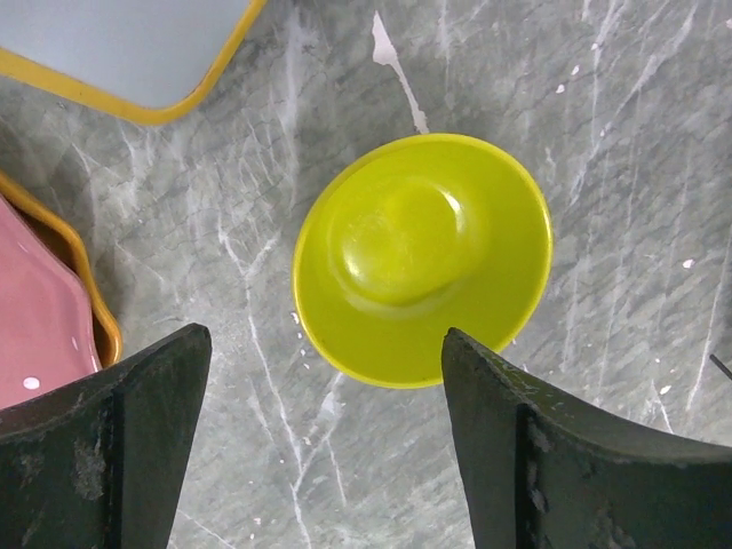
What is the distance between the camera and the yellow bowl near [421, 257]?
approx. 25 centimetres
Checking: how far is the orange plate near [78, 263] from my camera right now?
approx. 20 centimetres
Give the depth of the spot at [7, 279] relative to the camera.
approx. 19 centimetres
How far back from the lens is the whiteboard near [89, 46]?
approx. 14 centimetres
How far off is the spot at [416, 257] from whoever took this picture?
approx. 25 centimetres
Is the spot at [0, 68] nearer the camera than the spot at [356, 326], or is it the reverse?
the spot at [0, 68]
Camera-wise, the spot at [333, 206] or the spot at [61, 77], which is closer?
the spot at [61, 77]
